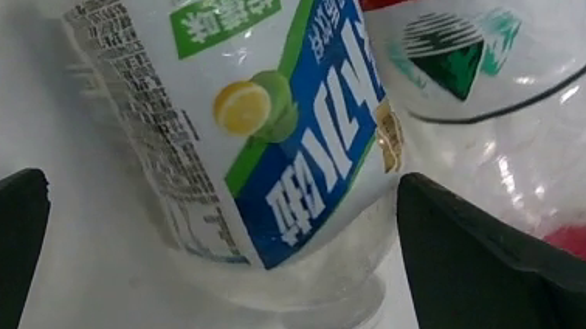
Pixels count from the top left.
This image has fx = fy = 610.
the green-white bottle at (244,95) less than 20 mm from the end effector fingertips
nope
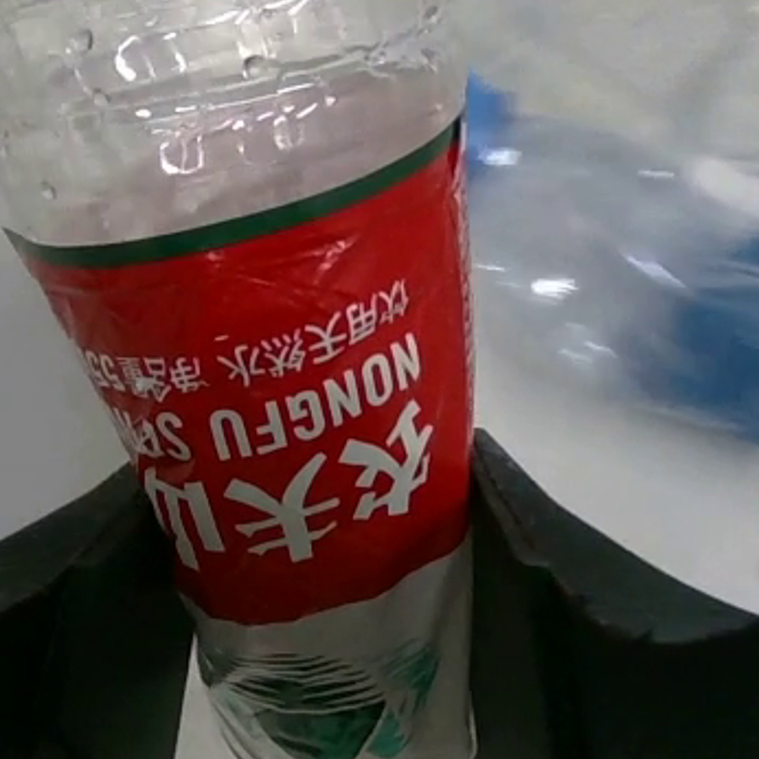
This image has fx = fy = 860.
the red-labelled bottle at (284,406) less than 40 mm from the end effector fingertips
nope
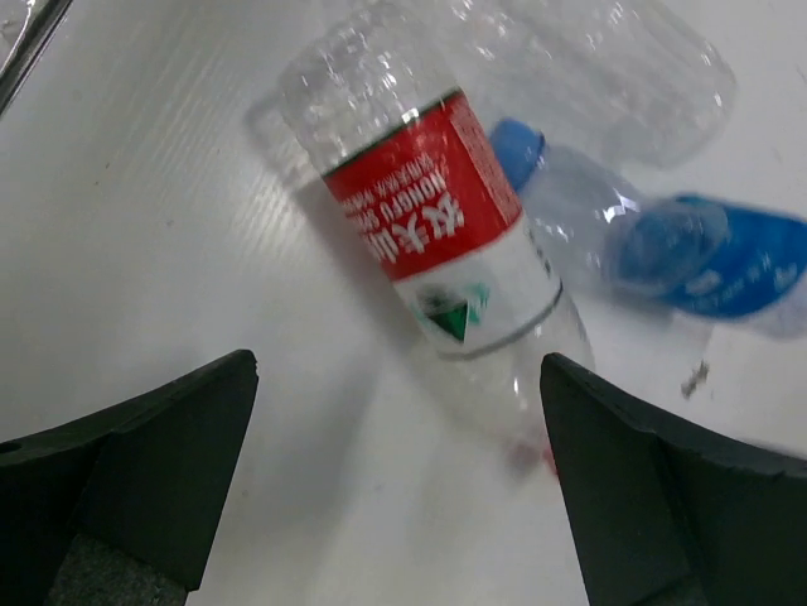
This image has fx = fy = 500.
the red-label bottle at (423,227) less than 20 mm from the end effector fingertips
nope
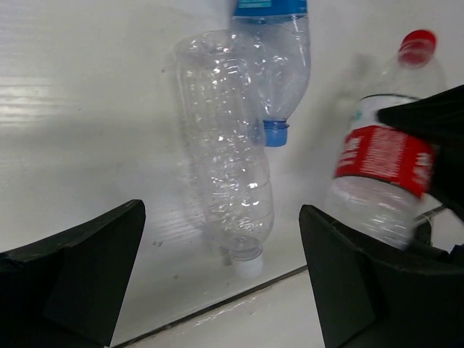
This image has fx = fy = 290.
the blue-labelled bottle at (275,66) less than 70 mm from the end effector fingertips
nope
